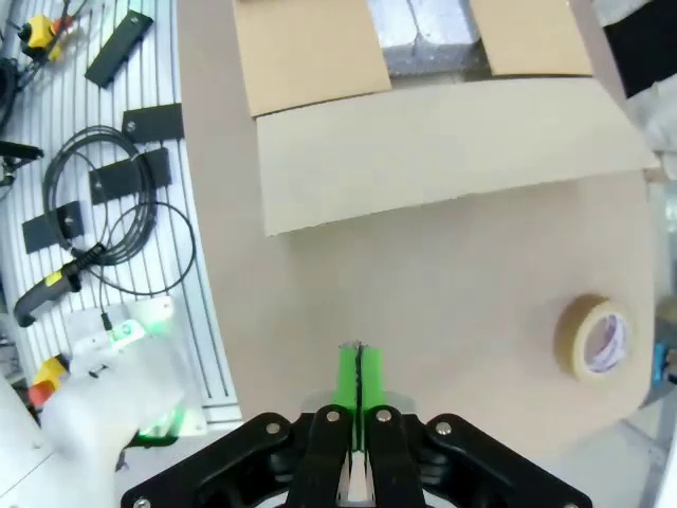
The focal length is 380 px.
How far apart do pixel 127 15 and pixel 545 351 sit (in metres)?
0.845

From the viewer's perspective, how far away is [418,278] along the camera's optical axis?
42.8cm

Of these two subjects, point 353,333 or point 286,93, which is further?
point 353,333

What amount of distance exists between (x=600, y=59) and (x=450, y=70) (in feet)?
0.788

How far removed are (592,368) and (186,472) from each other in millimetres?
545

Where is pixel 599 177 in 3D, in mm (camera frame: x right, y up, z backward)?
(335, 112, -414)

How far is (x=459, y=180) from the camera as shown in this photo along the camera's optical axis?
0.820 ft

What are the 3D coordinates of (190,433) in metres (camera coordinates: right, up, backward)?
(-0.264, -0.297, -0.595)

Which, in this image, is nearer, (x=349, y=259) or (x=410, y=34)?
(x=410, y=34)

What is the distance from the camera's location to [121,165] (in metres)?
0.535

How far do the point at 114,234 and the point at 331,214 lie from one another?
0.476m

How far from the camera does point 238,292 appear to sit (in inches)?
16.81

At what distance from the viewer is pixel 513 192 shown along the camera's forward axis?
1.366ft

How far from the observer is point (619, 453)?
4.422 feet

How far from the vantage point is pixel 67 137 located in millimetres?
538

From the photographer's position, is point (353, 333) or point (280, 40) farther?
point (353, 333)

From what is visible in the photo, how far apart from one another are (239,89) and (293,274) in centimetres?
22.1

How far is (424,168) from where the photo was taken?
258mm

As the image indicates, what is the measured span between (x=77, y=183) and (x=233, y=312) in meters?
0.404

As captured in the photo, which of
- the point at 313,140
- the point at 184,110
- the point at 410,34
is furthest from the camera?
the point at 184,110

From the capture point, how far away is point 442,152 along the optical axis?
262 millimetres

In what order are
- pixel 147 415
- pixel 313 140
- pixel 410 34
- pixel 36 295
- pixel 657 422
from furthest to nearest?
pixel 657 422
pixel 36 295
pixel 147 415
pixel 410 34
pixel 313 140

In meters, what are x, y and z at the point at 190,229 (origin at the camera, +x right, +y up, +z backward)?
(-0.233, 0.053, -0.564)
